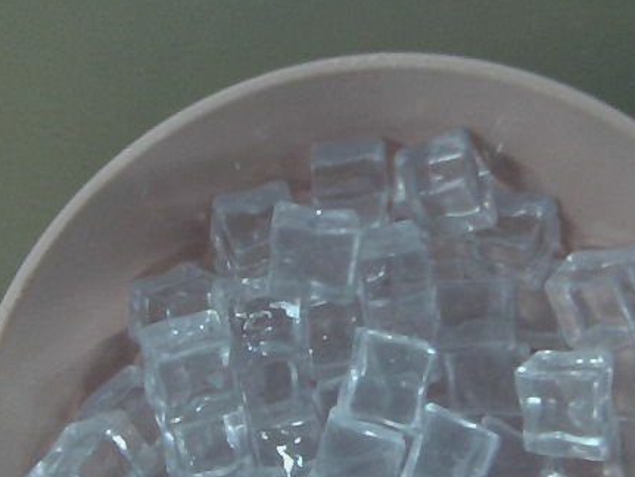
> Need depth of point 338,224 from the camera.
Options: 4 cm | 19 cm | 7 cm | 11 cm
19 cm
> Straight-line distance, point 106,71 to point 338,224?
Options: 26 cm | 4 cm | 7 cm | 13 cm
13 cm
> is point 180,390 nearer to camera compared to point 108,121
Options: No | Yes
Yes
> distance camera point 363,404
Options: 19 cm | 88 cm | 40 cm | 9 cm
19 cm
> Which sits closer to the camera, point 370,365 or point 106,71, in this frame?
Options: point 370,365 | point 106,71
point 370,365
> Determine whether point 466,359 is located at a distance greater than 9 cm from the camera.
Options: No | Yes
Yes
